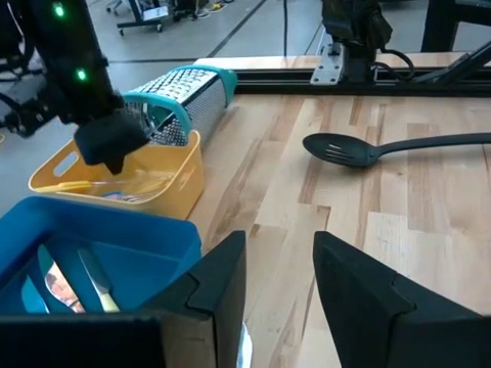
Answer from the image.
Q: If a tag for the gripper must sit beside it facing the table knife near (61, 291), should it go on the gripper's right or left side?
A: Left.
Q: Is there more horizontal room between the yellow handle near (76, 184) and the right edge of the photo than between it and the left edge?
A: Yes.
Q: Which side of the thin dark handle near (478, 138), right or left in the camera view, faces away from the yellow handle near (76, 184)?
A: Right.
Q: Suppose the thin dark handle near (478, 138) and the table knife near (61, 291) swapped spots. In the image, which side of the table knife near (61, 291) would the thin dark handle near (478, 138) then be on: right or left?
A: Left.
